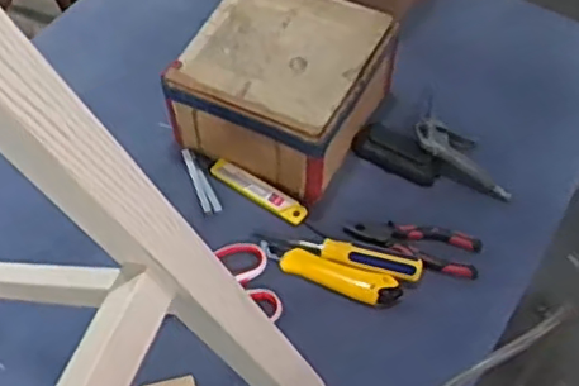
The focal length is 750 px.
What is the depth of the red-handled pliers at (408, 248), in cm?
86.9
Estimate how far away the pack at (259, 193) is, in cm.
91.5
